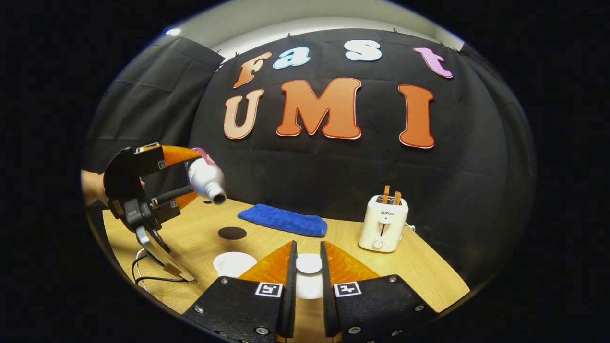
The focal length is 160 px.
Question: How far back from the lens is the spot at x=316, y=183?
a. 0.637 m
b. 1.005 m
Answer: a

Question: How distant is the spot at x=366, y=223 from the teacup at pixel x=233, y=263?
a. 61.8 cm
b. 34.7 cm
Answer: b

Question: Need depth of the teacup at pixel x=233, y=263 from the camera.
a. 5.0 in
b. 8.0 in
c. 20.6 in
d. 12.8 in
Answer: b

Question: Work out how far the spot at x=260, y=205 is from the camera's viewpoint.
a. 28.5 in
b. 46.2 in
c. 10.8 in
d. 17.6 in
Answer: a

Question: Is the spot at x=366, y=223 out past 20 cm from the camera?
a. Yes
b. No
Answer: a

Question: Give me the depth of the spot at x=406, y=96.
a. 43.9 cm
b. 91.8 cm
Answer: a

